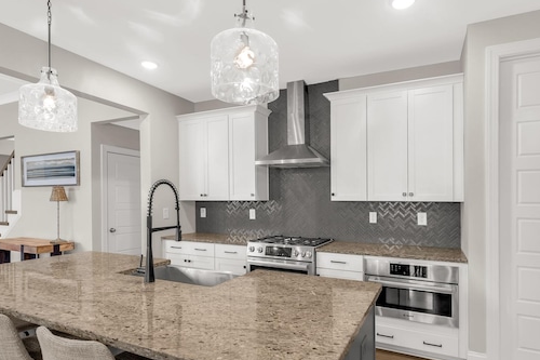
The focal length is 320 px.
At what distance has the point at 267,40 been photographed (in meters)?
1.62

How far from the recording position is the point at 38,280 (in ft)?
6.30

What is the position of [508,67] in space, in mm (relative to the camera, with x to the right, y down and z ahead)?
(1869, -875, 2471)

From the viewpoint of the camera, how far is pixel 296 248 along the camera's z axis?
3.20 meters

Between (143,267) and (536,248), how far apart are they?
2880mm

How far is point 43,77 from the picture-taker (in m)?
2.22

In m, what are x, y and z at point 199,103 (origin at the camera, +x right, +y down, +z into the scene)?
(-1.01, -1.09, 4.74)

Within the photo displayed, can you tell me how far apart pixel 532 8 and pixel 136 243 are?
5442 millimetres

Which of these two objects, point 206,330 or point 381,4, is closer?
point 206,330

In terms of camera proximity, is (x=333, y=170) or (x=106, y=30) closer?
(x=106, y=30)

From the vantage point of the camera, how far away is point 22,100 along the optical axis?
88.1 inches

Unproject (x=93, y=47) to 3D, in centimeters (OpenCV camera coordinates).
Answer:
(-157, -118, 302)

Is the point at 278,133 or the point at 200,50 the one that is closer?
the point at 200,50

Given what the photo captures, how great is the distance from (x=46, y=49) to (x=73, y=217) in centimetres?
253

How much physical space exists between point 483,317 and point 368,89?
2.27 metres

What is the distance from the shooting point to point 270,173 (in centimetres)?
411

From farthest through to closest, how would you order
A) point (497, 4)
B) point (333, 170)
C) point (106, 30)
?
1. point (333, 170)
2. point (106, 30)
3. point (497, 4)

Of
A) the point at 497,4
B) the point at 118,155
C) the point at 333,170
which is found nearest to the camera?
the point at 497,4

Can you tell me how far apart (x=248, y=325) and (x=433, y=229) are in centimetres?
266

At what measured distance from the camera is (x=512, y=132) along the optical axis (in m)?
2.43

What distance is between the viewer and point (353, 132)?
3330mm

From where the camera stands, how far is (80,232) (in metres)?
4.56

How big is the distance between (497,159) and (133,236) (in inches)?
191
